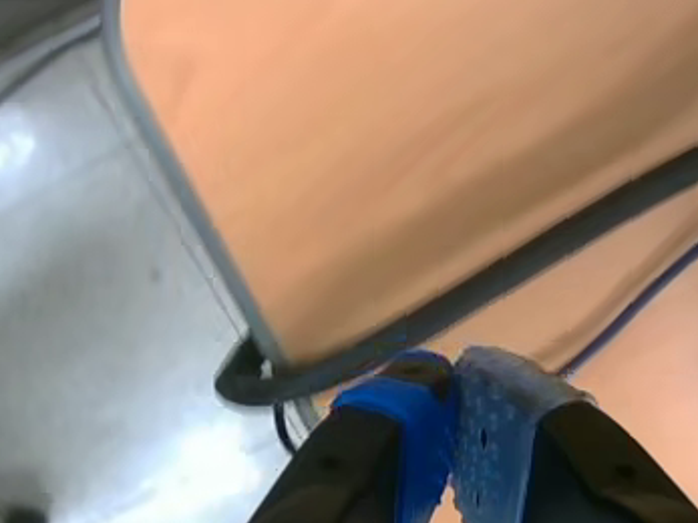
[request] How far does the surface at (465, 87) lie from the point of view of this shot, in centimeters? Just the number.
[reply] 31.4
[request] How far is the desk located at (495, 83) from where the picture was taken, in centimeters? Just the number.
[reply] 31.4
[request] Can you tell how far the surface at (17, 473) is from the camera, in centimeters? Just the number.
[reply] 111.8
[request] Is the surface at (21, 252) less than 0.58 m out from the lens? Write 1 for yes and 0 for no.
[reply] 0
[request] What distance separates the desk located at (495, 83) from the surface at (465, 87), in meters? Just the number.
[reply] 0.012
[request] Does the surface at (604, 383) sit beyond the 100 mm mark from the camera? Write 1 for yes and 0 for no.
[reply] 1
